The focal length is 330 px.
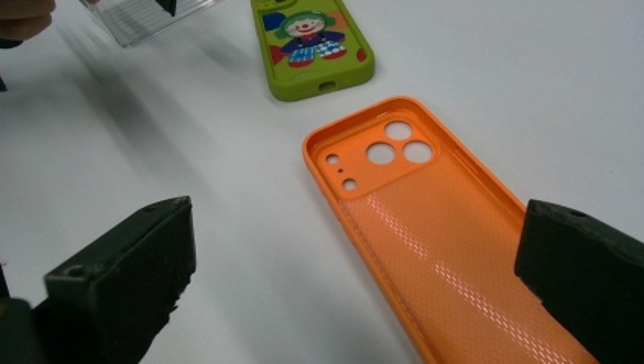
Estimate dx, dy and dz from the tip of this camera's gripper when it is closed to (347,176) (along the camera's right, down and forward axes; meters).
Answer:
(0.005, -0.009, 0.069)

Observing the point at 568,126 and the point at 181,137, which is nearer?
the point at 568,126

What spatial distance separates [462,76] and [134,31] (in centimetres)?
30.0

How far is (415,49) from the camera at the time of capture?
0.800 ft

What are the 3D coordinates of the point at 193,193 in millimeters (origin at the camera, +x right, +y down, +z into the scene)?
(-74, 7, 192)

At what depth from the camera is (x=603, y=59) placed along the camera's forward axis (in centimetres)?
21.2

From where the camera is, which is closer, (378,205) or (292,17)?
(378,205)

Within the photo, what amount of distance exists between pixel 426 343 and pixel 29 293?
194 millimetres

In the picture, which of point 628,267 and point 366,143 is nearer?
point 628,267

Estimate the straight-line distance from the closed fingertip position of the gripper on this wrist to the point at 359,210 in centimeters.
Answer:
5.8

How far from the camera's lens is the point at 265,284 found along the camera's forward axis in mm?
154

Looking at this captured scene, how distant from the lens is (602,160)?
16.9 cm

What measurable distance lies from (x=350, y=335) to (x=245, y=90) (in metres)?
0.18

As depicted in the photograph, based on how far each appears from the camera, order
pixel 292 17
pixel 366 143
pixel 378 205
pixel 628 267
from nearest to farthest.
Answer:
pixel 628 267, pixel 378 205, pixel 366 143, pixel 292 17

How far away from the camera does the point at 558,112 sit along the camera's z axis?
19.1 cm

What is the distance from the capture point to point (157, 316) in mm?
68

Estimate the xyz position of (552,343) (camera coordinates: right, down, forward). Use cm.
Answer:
(8.7, 6.1, 12.3)

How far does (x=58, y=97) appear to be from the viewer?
268 millimetres

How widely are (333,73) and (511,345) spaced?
175 millimetres

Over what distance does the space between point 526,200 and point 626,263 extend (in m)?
0.11

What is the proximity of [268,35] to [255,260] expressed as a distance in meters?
0.18

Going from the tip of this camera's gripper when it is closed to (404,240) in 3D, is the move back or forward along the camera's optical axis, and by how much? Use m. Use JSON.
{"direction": "forward", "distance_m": 0.044}

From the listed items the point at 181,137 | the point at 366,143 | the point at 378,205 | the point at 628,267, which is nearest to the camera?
the point at 628,267

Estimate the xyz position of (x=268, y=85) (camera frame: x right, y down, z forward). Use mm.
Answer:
(-39, -70, 241)

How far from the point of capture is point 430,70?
0.23 meters

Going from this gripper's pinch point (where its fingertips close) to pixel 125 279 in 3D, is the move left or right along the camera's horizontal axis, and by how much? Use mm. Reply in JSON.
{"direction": "left", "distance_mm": 45}

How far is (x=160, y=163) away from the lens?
21.0cm
